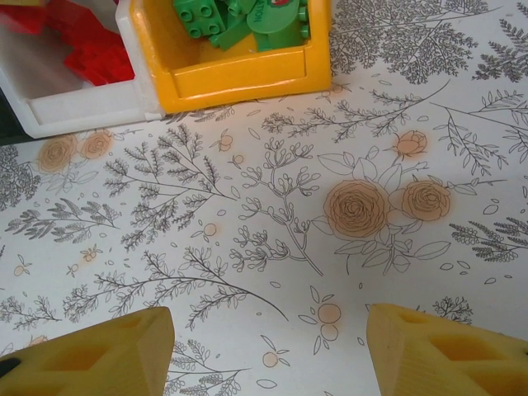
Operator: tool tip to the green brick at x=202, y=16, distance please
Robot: 9.3 in, roughly.
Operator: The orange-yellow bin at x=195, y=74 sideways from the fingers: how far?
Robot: It comes to 1.9 in to the left.
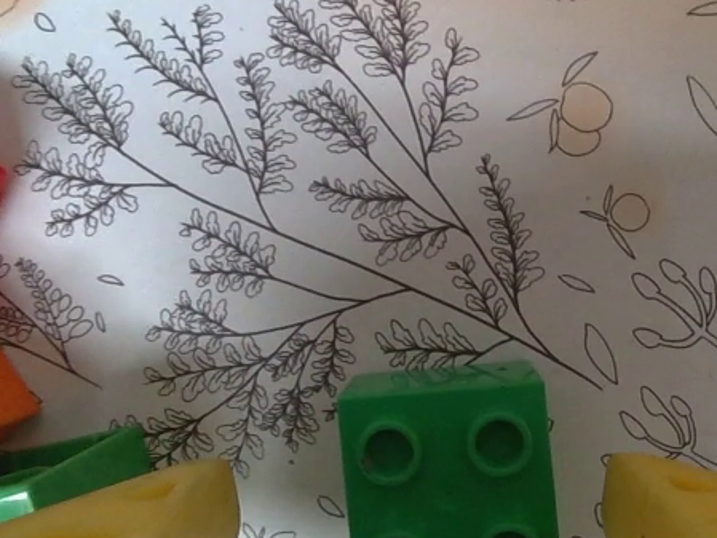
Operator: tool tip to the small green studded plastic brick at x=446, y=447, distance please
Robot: 0.3 in, roughly.
